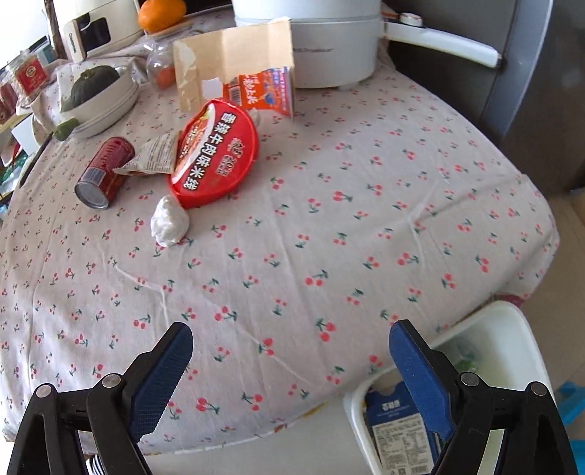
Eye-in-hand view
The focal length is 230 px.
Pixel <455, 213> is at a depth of 8.3 in.
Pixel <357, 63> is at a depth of 11.4 in.
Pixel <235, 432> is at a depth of 6.0 in.
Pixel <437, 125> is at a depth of 10.8 in.
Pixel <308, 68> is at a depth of 11.1 in.
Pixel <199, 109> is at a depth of 12.1 in.
